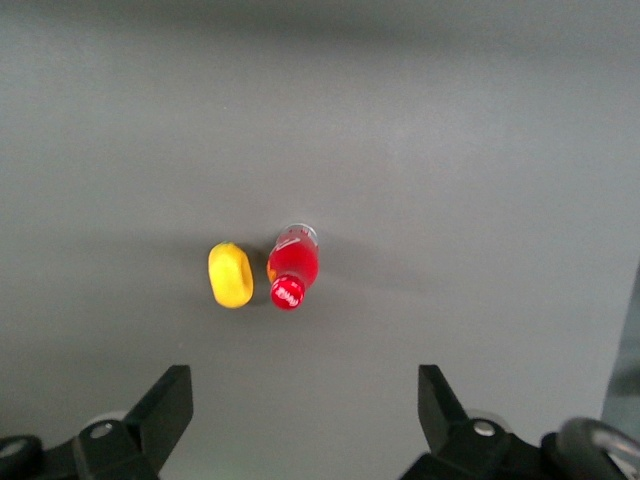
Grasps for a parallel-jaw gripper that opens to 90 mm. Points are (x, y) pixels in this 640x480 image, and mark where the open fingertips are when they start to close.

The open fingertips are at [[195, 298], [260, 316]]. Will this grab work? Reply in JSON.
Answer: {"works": false, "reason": "slips"}

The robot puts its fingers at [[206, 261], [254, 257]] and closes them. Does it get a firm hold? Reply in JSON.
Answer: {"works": true}

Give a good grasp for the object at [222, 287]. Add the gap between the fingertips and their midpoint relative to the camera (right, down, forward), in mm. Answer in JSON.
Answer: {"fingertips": [[207, 276], [258, 269]], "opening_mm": 64, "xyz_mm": [-113, 40, 475]}

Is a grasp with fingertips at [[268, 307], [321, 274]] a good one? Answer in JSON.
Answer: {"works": true}

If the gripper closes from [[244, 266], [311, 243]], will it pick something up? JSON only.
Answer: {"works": false, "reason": "slips"}

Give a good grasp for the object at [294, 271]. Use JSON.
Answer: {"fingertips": [[262, 273], [318, 280]]}

